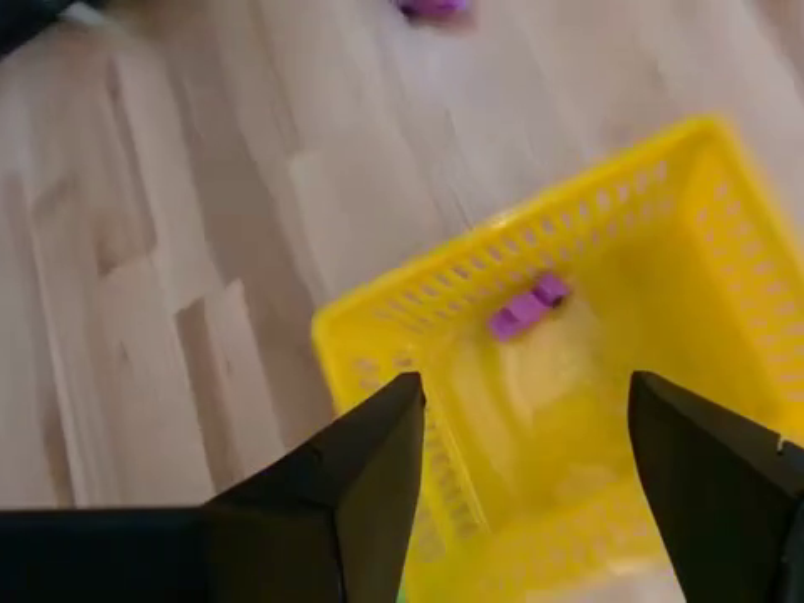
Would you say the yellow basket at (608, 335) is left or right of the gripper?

right

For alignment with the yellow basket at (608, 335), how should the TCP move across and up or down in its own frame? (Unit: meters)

0.040 right; 0.034 down

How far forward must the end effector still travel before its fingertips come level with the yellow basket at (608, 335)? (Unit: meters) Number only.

0.104

